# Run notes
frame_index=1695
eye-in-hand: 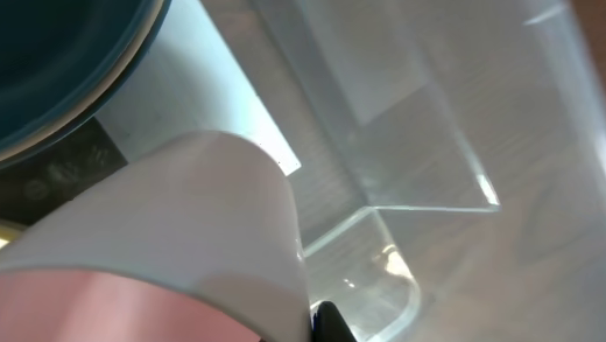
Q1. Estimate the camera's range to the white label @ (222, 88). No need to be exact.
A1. approximately 19 cm

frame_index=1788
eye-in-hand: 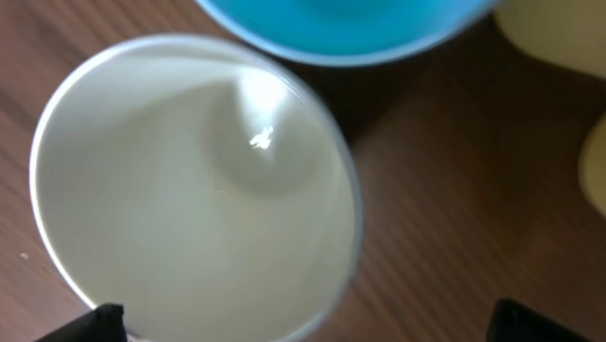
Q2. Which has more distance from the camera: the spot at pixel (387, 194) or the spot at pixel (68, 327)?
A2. the spot at pixel (387, 194)

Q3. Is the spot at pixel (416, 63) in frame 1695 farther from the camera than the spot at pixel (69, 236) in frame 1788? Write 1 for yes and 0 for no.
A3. 1

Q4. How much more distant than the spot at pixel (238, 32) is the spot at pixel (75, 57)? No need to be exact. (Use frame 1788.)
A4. approximately 9 cm

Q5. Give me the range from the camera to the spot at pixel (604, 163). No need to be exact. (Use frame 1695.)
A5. approximately 28 cm

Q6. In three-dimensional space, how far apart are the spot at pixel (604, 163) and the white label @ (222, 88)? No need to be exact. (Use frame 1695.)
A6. approximately 28 cm

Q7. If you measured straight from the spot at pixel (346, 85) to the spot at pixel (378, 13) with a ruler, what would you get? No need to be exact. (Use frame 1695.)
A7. approximately 5 cm

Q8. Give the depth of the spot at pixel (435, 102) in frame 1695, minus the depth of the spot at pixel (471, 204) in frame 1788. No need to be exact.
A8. 7 cm

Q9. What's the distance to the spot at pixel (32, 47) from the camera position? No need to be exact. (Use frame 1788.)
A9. approximately 17 cm

